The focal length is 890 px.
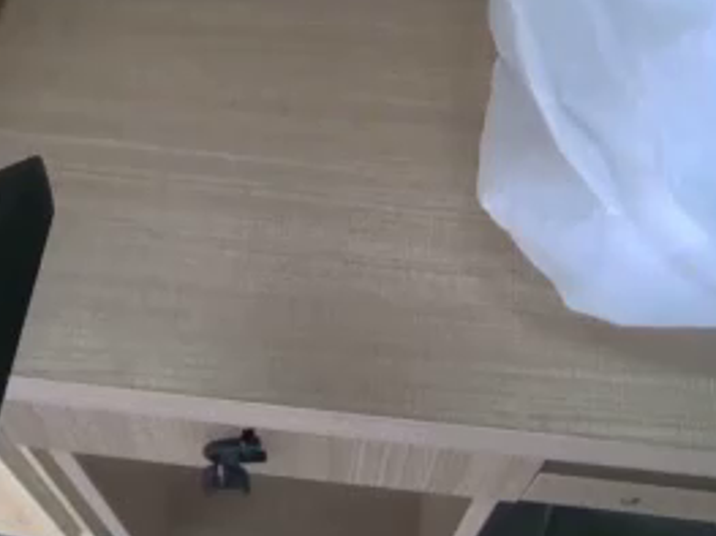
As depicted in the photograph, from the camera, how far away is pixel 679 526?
3.461 ft

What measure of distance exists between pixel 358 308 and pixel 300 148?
0.09m

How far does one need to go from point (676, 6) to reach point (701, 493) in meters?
0.25

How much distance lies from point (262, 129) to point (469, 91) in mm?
110

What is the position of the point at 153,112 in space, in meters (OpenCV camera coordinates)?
(-0.104, -0.078, 0.447)

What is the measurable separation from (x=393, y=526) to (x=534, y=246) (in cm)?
60.3

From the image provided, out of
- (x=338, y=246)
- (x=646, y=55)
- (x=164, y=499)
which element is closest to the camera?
(x=646, y=55)

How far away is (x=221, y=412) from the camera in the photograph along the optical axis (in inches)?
15.00

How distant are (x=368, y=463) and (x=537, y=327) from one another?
12.1cm

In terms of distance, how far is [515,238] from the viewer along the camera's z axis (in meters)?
0.39

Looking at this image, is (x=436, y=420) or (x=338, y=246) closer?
(x=436, y=420)

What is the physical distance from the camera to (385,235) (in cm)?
41.8

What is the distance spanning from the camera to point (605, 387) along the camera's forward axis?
15.23 inches

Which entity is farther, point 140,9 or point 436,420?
point 140,9

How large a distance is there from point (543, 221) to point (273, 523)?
625 millimetres

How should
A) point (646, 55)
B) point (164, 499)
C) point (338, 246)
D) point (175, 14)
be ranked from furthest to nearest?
point (164, 499) → point (175, 14) → point (338, 246) → point (646, 55)

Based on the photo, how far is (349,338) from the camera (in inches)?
15.36

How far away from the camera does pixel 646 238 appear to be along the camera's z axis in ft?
1.20

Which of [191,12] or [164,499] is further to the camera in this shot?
[164,499]

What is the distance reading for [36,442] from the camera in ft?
1.62

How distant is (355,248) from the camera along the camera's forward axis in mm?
413

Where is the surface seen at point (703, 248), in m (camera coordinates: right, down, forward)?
(0.136, -0.008, 0.363)

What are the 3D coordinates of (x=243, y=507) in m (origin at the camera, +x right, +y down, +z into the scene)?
(-0.118, 0.243, 0.923)
